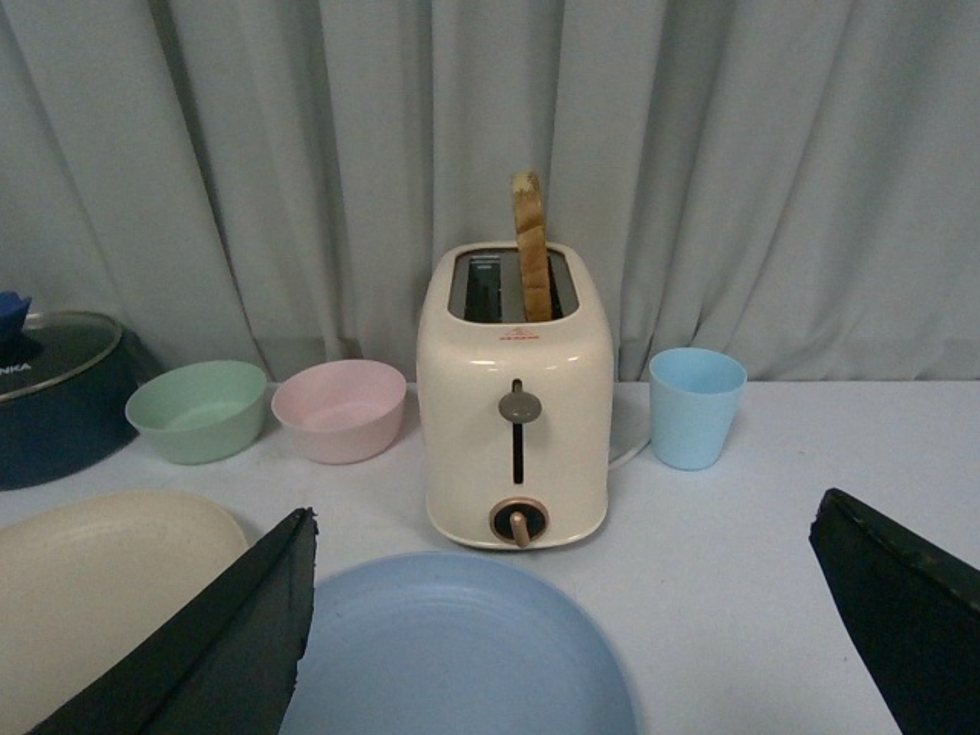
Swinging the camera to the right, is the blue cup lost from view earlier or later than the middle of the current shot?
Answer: Later
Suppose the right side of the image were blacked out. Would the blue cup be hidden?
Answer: Yes
